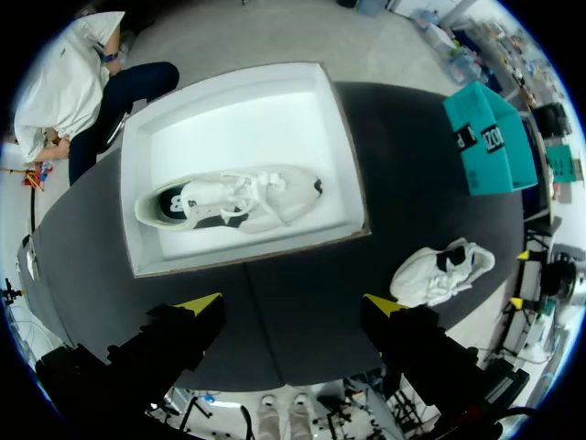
So how far away from us is point x=325, y=269 in this picture, in centimeters? Just the number.
=> 35.1
Point x=410, y=136 — depth, in centimeters? Just the number.
=> 35.0
Is point x=153, y=159 or point x=443, y=214 the nearer one?
=> point x=153, y=159
What's the camera depth reading for point x=374, y=160, in centimeters? Just the number.
=> 34.7
Could you estimate how far point x=276, y=288 is from the camera, in centimeters? Just the number.
=> 34.7
what depth is point x=369, y=108 at
In centimeters, please. Just the number.
=> 34.1
From point x=153, y=159, how far is point x=410, y=136, in centimeters? Just the number.
=> 56.9
I'd like to know the distance between point x=276, y=288 and point x=374, y=160. In centimeters, please. Just the number.
=> 31.3
